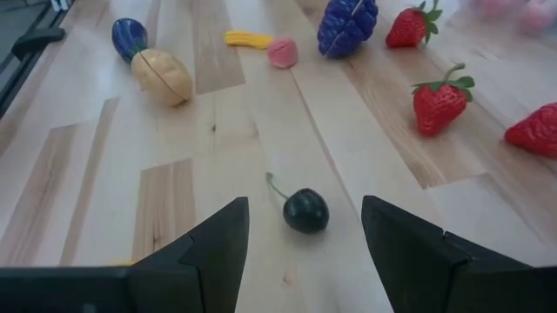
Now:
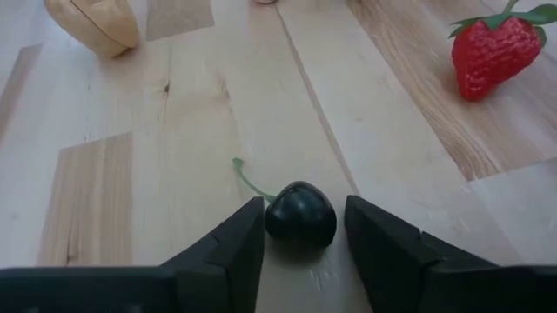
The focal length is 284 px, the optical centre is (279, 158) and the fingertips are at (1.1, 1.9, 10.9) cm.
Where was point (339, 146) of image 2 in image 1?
[336, 166]
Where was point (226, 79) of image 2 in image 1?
[256, 122]
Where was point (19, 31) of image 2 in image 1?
[100, 88]
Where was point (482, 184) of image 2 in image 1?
[433, 191]
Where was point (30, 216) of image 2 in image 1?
[125, 214]
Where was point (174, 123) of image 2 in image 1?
[220, 152]
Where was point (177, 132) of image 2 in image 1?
[223, 158]
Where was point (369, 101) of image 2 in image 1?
[357, 136]
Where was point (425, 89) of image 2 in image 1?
[395, 128]
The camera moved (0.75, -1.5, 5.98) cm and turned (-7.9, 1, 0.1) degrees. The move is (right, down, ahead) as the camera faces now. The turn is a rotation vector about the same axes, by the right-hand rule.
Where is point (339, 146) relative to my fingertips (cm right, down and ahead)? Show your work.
In image 1: (336, 166)
Lens distortion: small
Corrected for the turn = (336, 166) rotated by (7.9, -1, -0.1) degrees = (331, 127)
Parallax in y = 127 - 146 = -19 px
Pixels from centre = 127 - 158 = -31 px
Depth = (focal length × move down - pixels from centre × move ahead) / parallax = (284 × (-1.5) - (-31) × 5.98) / (-19) = (-426 - (-185.38)) / (-19) = -240.62 / (-19) = 12.7 cm
Right of the camera = (x - centre x) × depth / focal length = (339 - 279) × 12.7 / 284 = 2.7 cm
Down from the camera = (y - centre y) × depth / focal length = (146 - 158) × 12.7 / 284 = -0.5 cm
Offset = (right, down, depth) - fingertips = (2.7, -0.5, 12.7) - (1.1, 1.9, 10.9) = (1.6, -2.4, 1.8) cm
Between the fingers? no
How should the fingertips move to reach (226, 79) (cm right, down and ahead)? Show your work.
In image 1: (256, 122)
Lens distortion: small
Corrected for the turn = (256, 122) rotated by (7.9, -1, -0.1) degrees = (250, 81)
Parallax in x = 250 - 226 = 24 px
Pixels from centre = 250 - 279 = -29 px
Depth = (focal length × move right - pixels from centre × move ahead) / parallax = (284 × 0.75 - (-29) × 5.98) / 24 = (213 - (-173.42)) / 24 = 386.42 / 24 = 16.1 cm
Right of the camera = (x - centre x) × depth / focal length = (226 - 279) × 16.1 / 284 = -3.0 cm
Down from the camera = (y - centre y) × depth / focal length = (79 - 158) × 16.1 / 284 = -4.5 cm
Offset = (right, down, depth) - fingertips = (-3.0, -4.5, 16.1) - (1.1, 1.9, 10.9) = (-4.1, -6.4, 5.2) cm
Between the fingers? no
